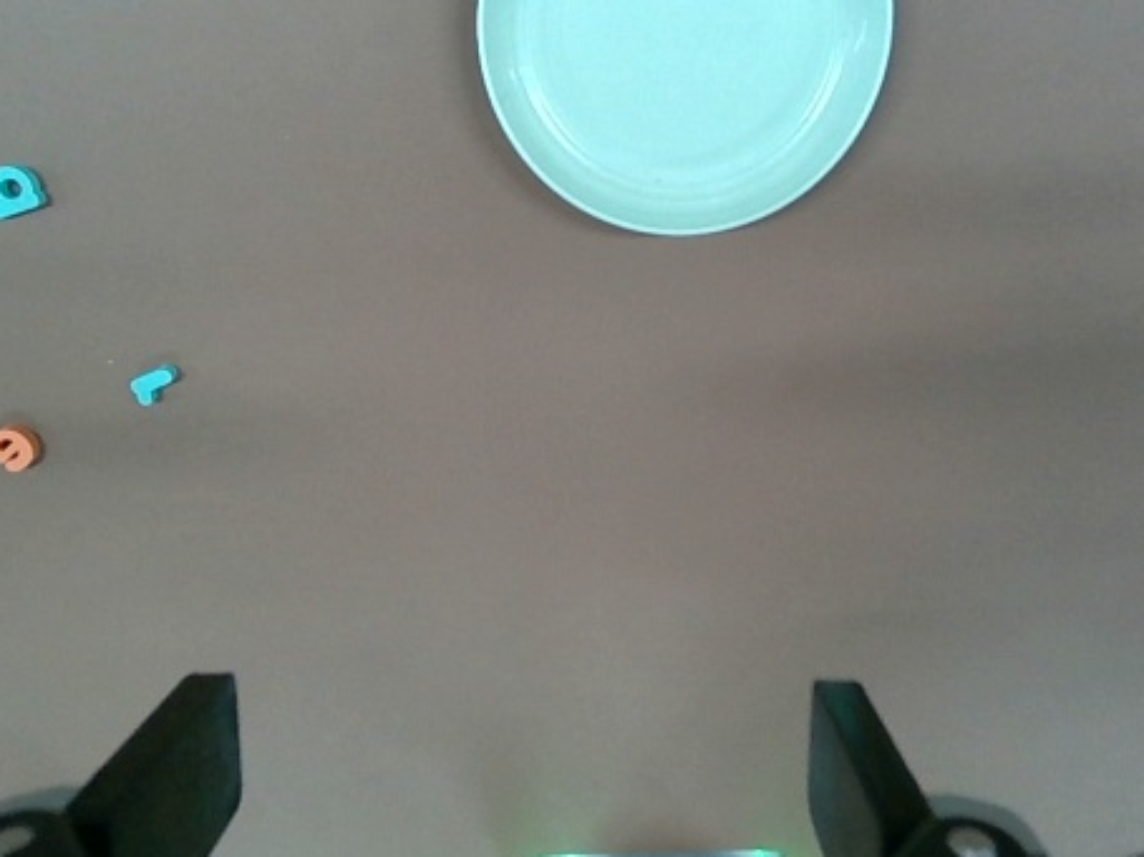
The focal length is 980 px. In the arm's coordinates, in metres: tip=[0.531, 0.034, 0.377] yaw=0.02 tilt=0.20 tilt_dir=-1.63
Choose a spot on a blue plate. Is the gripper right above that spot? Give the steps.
Blue plate: at (684, 26)
Spot straight below the gripper: (582, 235)
Offset right in the picture ≈ 0.052 m
Offset up in the picture ≈ 0.107 m
Picture right, in the arm's axes = (cos(yaw), sin(yaw)) = (cos(0.02), sin(0.02)) = (1.000, 0.020)
Picture up, in the arm's axes = (-sin(yaw), cos(yaw)) = (-0.020, 1.000)
Move = offset right · picture right + offset up · picture up = 0.052 · (1.000, 0.020) + 0.107 · (-0.020, 1.000) = (0.050, 0.108) m
Goal = tip + move = (0.531, 0.034) + (0.050, 0.108) = (0.581, 0.142) m
Length of the move = √(0.050² + 0.108²) = 0.119 m
Lined up (within 0.02 m)? 0.119 ≥ 0.02, so no
